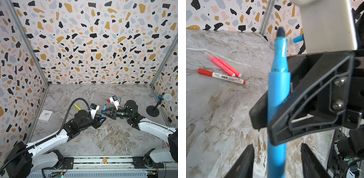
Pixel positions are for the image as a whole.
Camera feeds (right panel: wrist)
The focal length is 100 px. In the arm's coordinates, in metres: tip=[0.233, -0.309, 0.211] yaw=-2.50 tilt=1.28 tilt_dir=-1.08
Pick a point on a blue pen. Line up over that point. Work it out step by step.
Blue pen: pixel (278, 92)
Going straight down, the gripper lands at: (278, 149)
Gap right in the image ≈ -0.024 m
Gap up in the image ≈ 0.017 m
Image right, in the arm's axes = (cos(yaw), sin(yaw)) = (cos(-2.50), sin(-2.50)) = (-0.801, -0.598)
Image up, in the arm's axes = (-sin(yaw), cos(yaw)) = (0.598, -0.801)
Move = gap right × image right + gap up × image up = -0.024 × (-0.801, -0.598) + 0.017 × (0.598, -0.801) = (0.029, 0.001) m
New position = tip + move = (0.233, -0.309) + (0.029, 0.001) = (0.262, -0.308) m
Distance to move = √(0.029² + 0.001²) = 0.029 m
Lined up before moving (within 0.02 m)? 0.029 ≥ 0.02, so no
